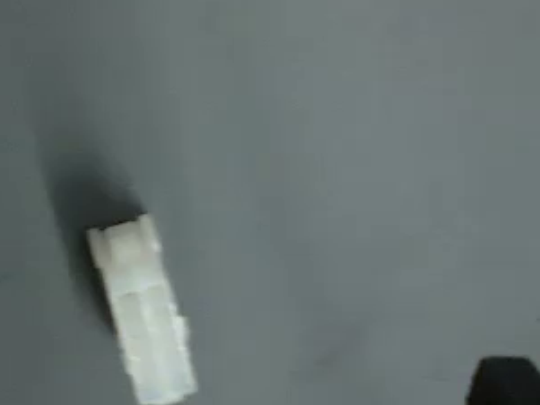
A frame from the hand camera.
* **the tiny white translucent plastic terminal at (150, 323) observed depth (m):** 0.186
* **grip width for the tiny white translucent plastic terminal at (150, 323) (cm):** 1.1
